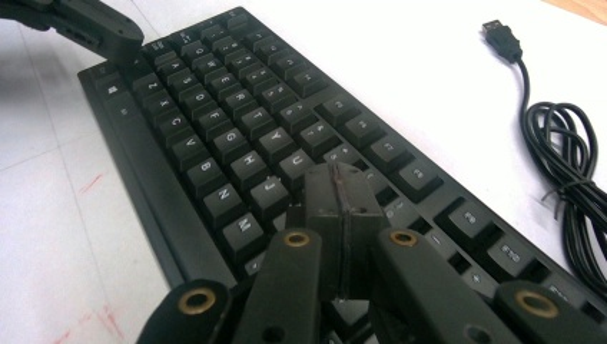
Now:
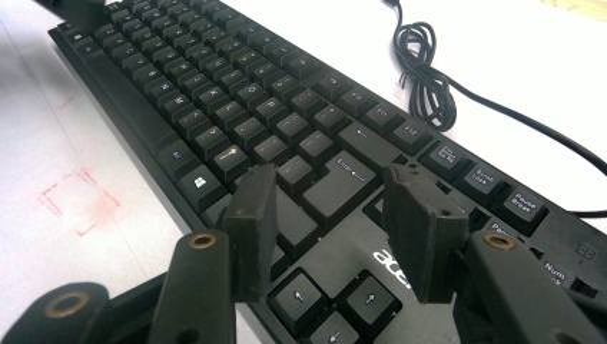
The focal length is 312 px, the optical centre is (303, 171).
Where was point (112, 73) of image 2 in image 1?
[152, 158]
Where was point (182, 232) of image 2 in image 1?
out of view
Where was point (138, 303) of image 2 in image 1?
on the gripper
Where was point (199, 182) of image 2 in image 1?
out of view
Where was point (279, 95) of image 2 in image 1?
hidden
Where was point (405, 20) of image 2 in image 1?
[534, 91]
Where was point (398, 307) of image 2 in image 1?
out of view
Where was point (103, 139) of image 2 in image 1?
[136, 255]
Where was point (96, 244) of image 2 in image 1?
out of view
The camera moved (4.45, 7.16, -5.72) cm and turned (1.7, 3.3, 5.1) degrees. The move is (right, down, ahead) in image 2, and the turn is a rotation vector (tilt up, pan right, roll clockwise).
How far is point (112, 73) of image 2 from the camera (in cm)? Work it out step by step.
In image 1: (152, 158)
Lens distortion: small
With the camera's turn undone = (152, 158) rotated by (-1.7, -3.3, -5.1) degrees = (129, 182)
Parallax in y = 182 - 73 = 109 px
Pixels from centre = 182 - 171 = 11 px
Depth = (focal length * move down - pixels from centre * move ahead) / parallax = (312 * 7.16 - 11 * (-5.72)) / 109 = (2233.92 - (-62.92)) / 109 = 2296.84 / 109 = 21.1 cm
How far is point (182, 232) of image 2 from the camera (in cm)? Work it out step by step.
In image 1: out of view, so can't triangulate
Estimated depth: about 15.6 cm
